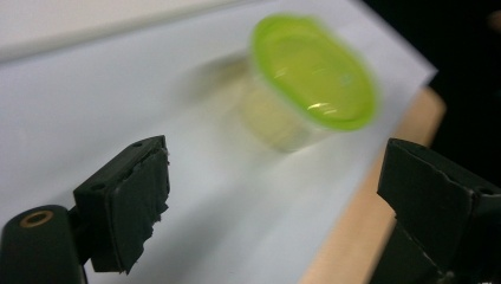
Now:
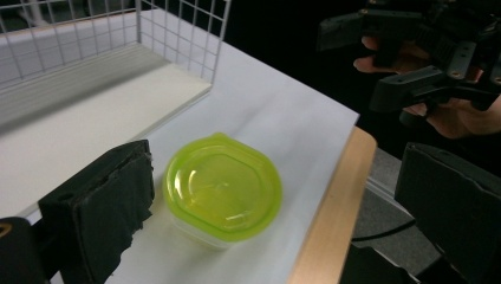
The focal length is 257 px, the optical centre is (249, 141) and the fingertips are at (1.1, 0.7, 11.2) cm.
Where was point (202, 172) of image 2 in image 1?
[293, 51]
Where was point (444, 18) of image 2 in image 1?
out of view
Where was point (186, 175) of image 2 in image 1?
[277, 46]
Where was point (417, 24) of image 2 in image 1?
out of view
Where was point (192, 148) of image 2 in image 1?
[285, 21]
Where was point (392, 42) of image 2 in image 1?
out of view
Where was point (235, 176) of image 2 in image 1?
[326, 70]
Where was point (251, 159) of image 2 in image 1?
[344, 60]
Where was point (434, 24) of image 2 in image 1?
out of view
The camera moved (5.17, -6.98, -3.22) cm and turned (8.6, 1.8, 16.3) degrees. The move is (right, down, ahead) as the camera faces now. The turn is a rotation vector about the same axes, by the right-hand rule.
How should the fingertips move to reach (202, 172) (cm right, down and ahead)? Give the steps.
Same point in image 1: (293, 51)
Lens distortion: small
With the camera's turn undone = (293, 51) rotated by (-8.6, -1.8, -16.3) degrees = (263, 85)
Shift in y = 85 − 172 = -87 px
Pixels from centre = 85 − 141 = -56 px
Depth = (focal length × move down − pixels from centre × move ahead) / shift = (257 × (-6.98) − (-56) × (-3.22)) / (-87) = (-1793.86 − 180.32) / (-87) = -1974.18 / (-87) = 22.7 cm
Right of the camera = (x − centre x) × depth / focal length = (202 − 249) × 22.7 / 257 = -4.2 cm
Down from the camera = (y − centre y) × depth / focal length = (172 − 141) × 22.7 / 257 = 2.7 cm
Offset = (right, down, depth) − fingertips = (-4.2, 2.7, 22.7) − (1.1, 0.7, 11.2) = (-5.3, 2.0, 11.5) cm
Would closing now pinch that exact spot? no
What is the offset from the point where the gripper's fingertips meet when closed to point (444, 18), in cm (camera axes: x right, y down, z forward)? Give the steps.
Same point in image 1: out of view, so can't triangulate
Depth ≈ 18.9 cm
Right of the camera ≈ 14.6 cm
Down from the camera ≈ -9.2 cm
Offset = (right, down, depth) − fingertips = (14.6, -9.2, 18.9) − (1.1, 0.7, 11.2) = (13.5, -9.9, 7.7) cm
Would closing now pinch that exact spot? no
